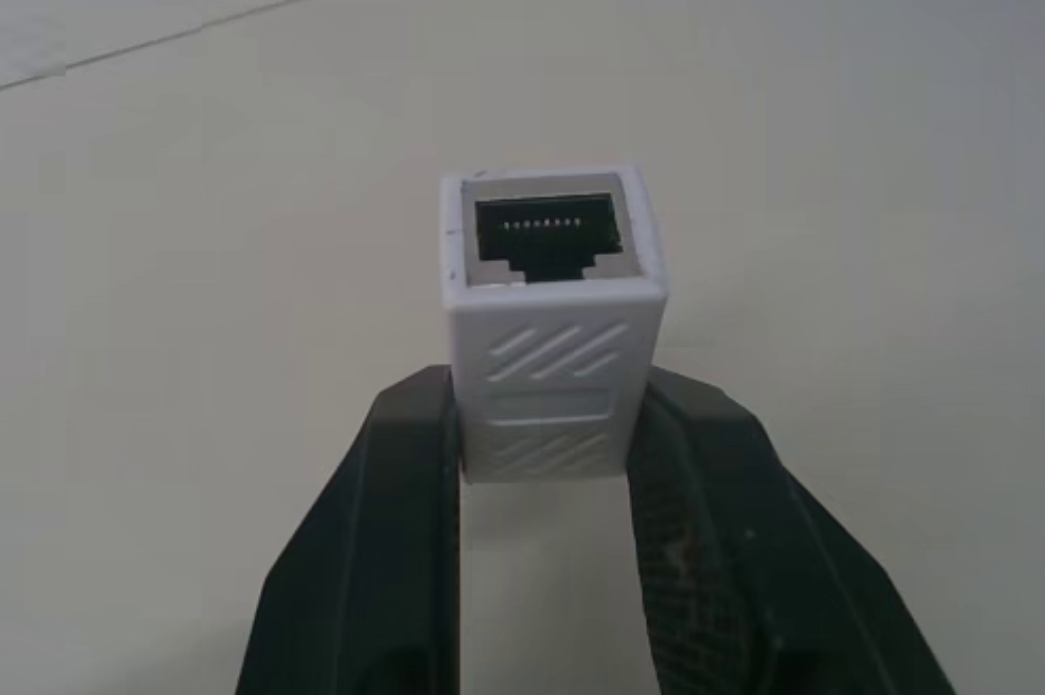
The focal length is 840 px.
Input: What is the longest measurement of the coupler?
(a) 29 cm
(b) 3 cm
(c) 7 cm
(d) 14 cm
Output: b
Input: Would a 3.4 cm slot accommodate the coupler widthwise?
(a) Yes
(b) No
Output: a
